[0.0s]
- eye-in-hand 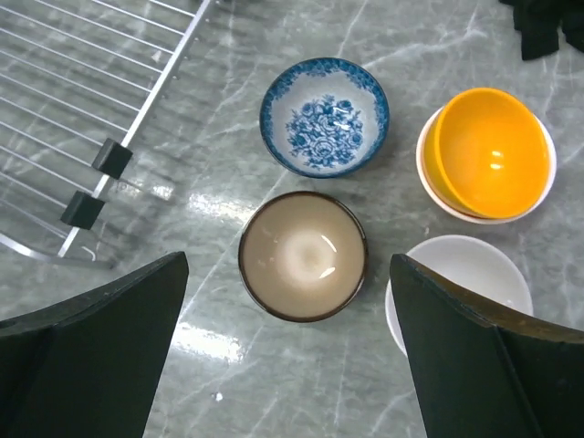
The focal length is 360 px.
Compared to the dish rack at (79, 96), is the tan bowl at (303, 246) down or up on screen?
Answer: Down.
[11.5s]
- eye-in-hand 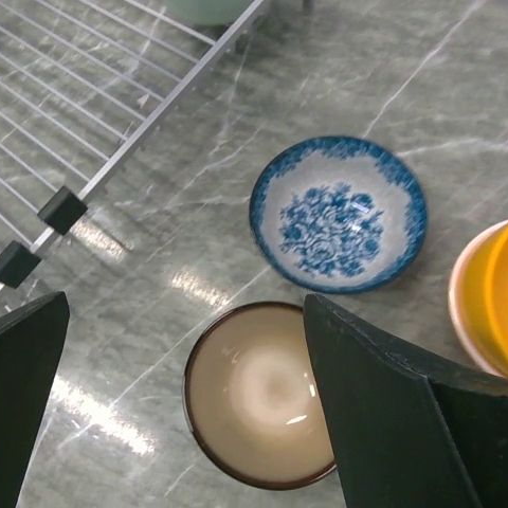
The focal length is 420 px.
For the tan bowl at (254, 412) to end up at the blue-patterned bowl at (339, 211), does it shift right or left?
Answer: Right.
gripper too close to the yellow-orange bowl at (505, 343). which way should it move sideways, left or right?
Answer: Left.
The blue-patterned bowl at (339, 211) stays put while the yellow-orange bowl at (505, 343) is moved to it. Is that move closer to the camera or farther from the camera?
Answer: Farther.
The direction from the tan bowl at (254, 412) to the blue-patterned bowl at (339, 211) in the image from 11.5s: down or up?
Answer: Up.
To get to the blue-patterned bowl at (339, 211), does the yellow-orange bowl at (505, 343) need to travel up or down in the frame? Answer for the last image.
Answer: Up.
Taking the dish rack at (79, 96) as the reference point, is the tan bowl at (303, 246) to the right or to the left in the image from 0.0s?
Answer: Right.
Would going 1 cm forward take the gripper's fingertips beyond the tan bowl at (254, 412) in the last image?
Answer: No.
